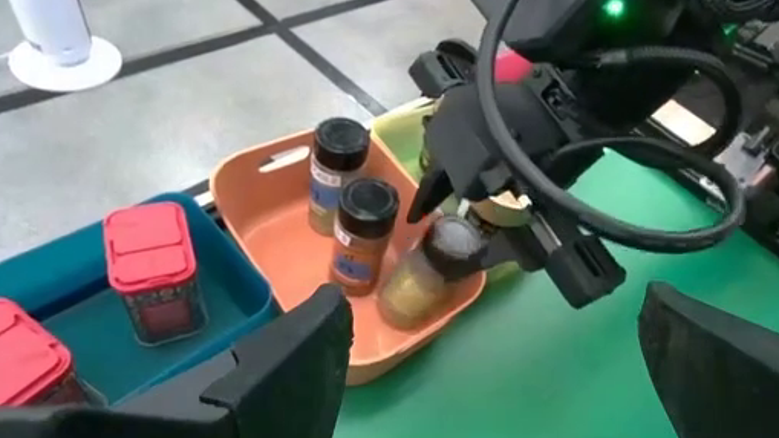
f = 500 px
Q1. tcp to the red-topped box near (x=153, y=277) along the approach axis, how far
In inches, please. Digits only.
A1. 7.2

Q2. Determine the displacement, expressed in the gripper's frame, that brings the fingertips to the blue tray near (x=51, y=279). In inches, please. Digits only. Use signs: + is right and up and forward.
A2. (-11.1, -3.7, 8.0)

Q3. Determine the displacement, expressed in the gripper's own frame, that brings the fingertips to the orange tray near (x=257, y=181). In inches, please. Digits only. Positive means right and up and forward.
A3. (-6.8, -2.2, 12.3)

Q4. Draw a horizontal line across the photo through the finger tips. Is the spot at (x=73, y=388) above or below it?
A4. below

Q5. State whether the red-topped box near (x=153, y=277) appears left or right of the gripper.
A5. left

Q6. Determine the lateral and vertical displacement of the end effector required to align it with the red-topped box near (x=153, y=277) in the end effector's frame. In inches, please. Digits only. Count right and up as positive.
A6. (-7.7, -3.2)

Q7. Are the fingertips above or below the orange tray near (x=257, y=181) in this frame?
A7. below

